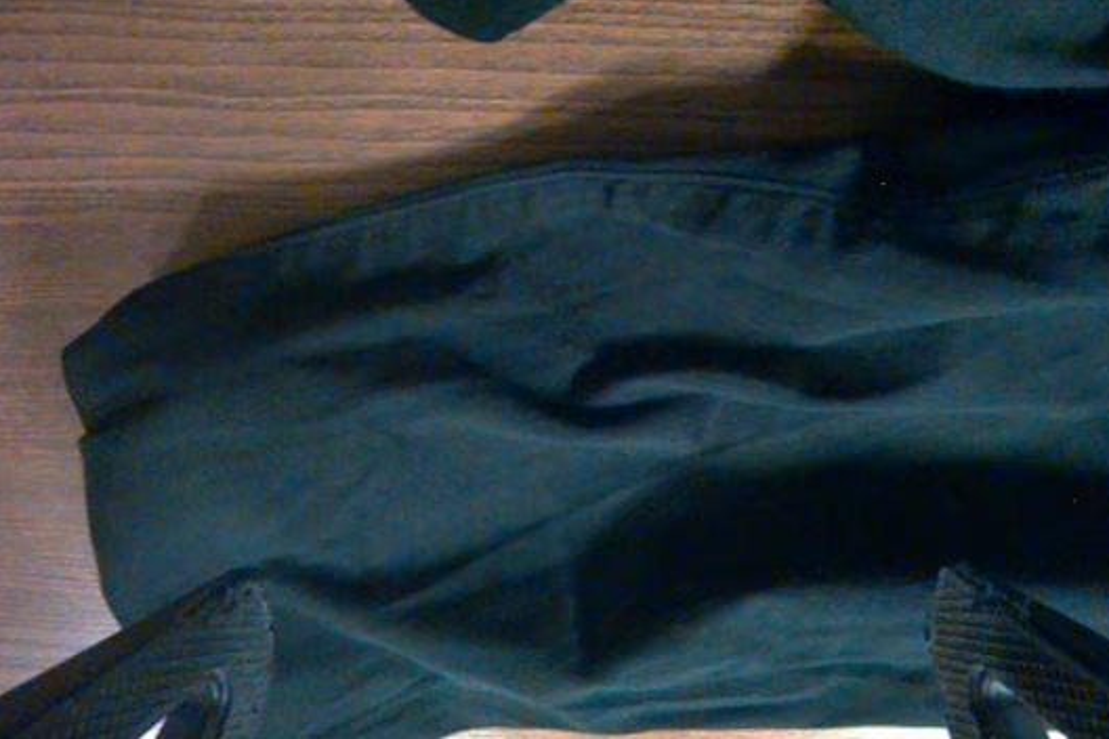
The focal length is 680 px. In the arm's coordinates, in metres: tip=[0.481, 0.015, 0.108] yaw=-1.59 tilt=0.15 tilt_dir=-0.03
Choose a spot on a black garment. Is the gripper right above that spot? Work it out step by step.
Black garment: at (599, 416)
Where the gripper would land: (603, 368)
Gap right in the image ≈ -0.001 m
Gap up in the image ≈ -0.014 m
Image right, in the arm's axes = (cos(yaw), sin(yaw)) = (cos(-1.59), sin(-1.59)) = (-0.019, -1.000)
Image up, in the arm's axes = (-sin(yaw), cos(yaw)) = (1.000, -0.019)
Move = gap right · image right + gap up · image up = -0.001 · (-0.019, -1.000) + (-0.014) · (1.000, -0.019) = (-0.014, 0.001) m
Target = tip + move = (0.481, 0.015) + (-0.014, 0.001) = (0.467, 0.016) m
Length of the move = √((-0.014)² + 0.001²) = 0.014 m
Lined up (within 0.02 m)? 0.014 < 0.02, so yes
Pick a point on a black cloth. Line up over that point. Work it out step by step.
Black cloth: at (996, 34)
Where the gripper would land: (603, 368)
Gap right in the image ≈ 0.097 m
Gap up in the image ≈ 0.090 m
Image right, in the arm's axes = (cos(yaw), sin(yaw)) = (cos(-1.59), sin(-1.59)) = (-0.019, -1.000)
Image up, in the arm's axes = (-sin(yaw), cos(yaw)) = (1.000, -0.019)
Move = gap right · image right + gap up · image up = 0.097 · (-0.019, -1.000) + 0.090 · (1.000, -0.019) = (0.088, -0.099) m
Target = tip + move = (0.481, 0.015) + (0.088, -0.099) = (0.569, -0.084) m
Length of the move = √(0.088² + (-0.099)²) = 0.132 m
Lined up to begin with (within 0.02 m)? 0.132 ≥ 0.02, so no
